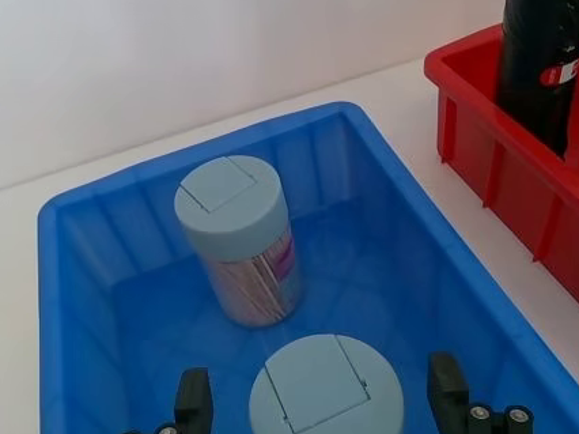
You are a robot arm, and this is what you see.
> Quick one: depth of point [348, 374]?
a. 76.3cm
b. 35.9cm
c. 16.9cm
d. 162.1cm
c
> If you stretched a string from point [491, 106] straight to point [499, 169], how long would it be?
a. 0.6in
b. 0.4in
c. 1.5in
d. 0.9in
c
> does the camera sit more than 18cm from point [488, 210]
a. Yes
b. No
a
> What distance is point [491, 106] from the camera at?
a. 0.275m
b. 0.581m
a
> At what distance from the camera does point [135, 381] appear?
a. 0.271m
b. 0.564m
a
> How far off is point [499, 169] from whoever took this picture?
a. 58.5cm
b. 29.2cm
b
